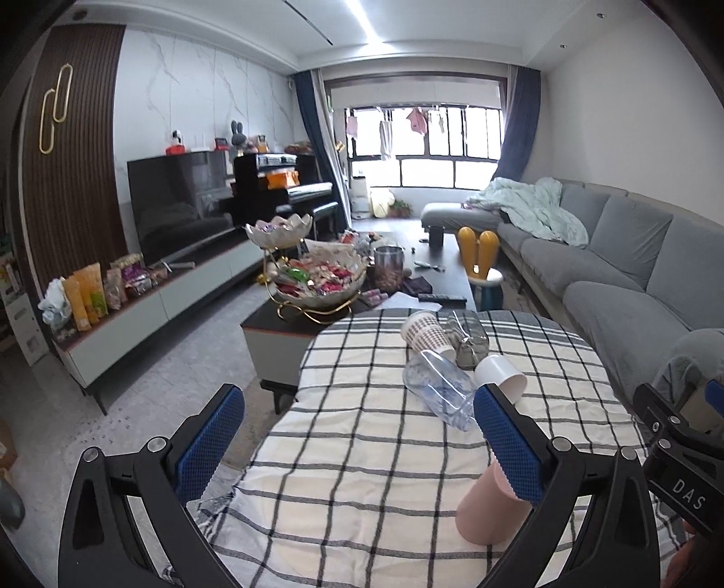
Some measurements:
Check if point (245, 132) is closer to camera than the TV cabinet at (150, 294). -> no
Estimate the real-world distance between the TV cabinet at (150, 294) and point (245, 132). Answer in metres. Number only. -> 2.01
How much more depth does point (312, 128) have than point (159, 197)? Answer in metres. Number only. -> 1.65
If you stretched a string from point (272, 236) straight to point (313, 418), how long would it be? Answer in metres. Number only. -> 0.49
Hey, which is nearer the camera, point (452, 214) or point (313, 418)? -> point (313, 418)
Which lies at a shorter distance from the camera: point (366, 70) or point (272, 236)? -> point (272, 236)
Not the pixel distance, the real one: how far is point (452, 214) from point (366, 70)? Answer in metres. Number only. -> 2.26
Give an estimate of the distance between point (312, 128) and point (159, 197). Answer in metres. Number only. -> 2.39
